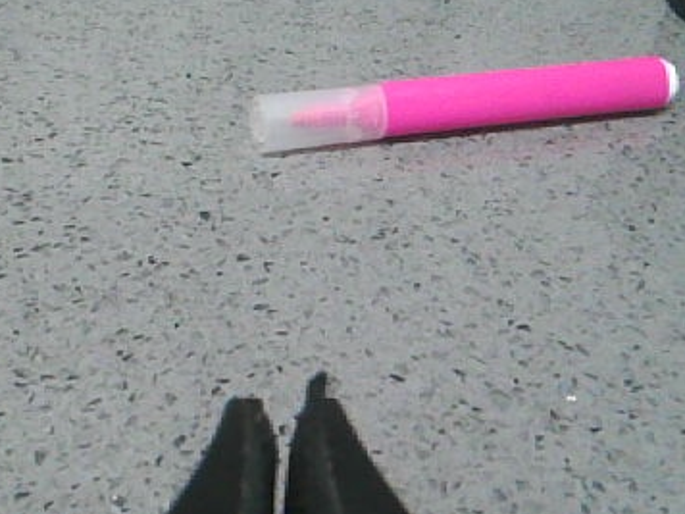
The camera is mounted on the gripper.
The horizontal and vertical correction to target the pen is 5.2 centimetres to the right and 0.4 centimetres up.
Measured along the approach axis, the fingertips are short of the pen by 15.6 centimetres.
